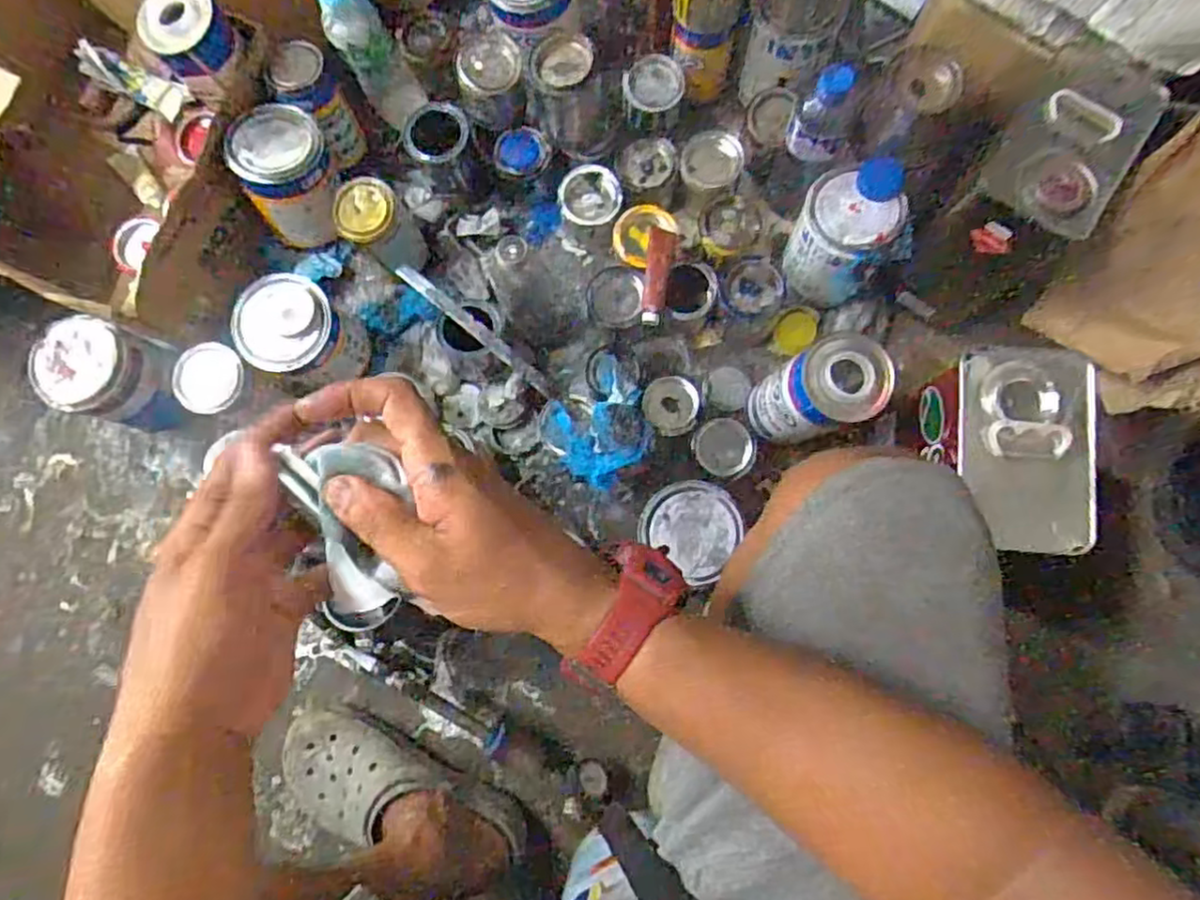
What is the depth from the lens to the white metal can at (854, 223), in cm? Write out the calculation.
Opposite edges: (846, 166), (846, 302)
Real span across the line of sight ≈ 15.1 cm
Span in pixels = 302 − 166 = 136 px
Focal length ≈ 680 px
Distance = focal length × real span / span in pixels = 680 × 15.1 / 136 = 75.5 cm
